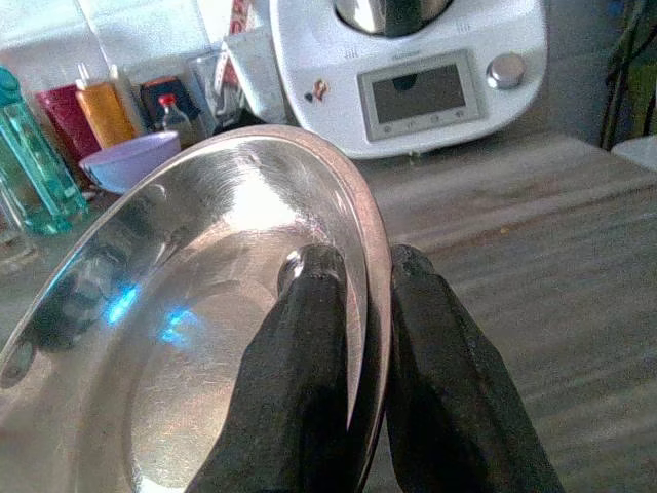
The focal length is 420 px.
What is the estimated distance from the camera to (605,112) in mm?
664

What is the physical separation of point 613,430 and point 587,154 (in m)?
0.266

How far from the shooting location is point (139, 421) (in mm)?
151

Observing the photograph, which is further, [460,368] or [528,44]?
[528,44]

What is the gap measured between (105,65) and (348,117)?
0.485 metres

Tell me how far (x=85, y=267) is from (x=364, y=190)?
0.143 meters

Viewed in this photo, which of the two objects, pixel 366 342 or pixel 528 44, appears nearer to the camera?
pixel 366 342

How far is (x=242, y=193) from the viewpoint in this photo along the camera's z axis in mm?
163

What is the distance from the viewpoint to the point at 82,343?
0.173 meters

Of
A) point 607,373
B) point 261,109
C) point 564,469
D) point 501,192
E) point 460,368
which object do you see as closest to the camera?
point 460,368

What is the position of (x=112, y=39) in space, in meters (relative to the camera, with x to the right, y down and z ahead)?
(-0.338, -0.318, 0.651)

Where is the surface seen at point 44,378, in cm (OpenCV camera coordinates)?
(-11.3, 5.4, 16.6)

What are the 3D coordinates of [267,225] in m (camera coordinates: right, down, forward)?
(-0.024, -0.006, 0.162)

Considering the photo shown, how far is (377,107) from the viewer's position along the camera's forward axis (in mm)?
408

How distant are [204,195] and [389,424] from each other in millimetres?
128

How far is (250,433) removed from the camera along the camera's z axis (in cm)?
5.6

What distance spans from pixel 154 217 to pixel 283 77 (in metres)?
0.310

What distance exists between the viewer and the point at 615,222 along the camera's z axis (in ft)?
0.797

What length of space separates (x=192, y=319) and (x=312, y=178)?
8.2cm

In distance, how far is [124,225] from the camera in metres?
0.180

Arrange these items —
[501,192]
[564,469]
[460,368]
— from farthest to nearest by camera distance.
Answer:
[501,192], [564,469], [460,368]

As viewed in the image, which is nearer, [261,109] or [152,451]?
[152,451]

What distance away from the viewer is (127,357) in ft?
0.557
